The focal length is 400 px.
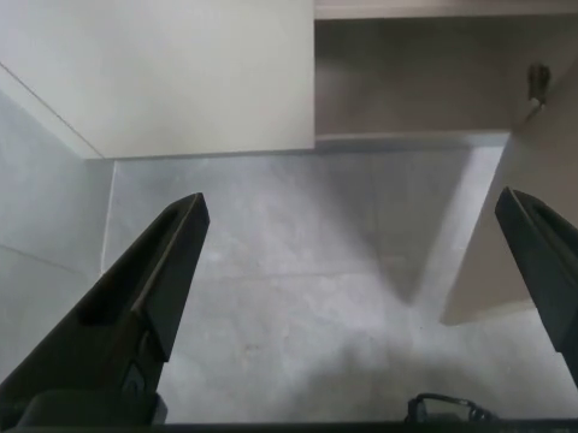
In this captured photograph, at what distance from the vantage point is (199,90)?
50.7cm

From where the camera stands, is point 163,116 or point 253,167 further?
point 253,167

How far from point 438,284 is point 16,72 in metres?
0.69

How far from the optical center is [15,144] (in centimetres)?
56.5

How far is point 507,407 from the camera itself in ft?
2.08

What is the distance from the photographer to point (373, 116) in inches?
26.38

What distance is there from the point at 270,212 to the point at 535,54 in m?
0.51

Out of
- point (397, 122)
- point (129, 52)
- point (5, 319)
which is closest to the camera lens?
point (129, 52)

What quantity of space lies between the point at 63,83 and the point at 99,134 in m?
0.12

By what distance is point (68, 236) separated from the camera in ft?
2.22

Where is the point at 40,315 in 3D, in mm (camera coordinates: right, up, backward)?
(-377, -151, -620)

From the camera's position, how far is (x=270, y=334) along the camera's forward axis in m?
0.69

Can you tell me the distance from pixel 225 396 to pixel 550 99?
686 millimetres

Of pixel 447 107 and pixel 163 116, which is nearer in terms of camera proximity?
pixel 163 116

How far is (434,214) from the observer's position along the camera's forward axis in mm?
734

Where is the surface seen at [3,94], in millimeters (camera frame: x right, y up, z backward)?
(-363, 155, -527)

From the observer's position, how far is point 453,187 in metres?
0.74

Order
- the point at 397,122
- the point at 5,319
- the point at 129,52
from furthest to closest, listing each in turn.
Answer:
the point at 397,122 > the point at 5,319 > the point at 129,52

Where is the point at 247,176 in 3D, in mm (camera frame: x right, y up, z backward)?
(-80, 77, -766)

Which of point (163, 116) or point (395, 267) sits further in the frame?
point (395, 267)

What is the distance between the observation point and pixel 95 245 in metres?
0.74

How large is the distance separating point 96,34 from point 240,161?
37.3 cm

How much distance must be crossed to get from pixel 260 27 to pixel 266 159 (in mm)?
372
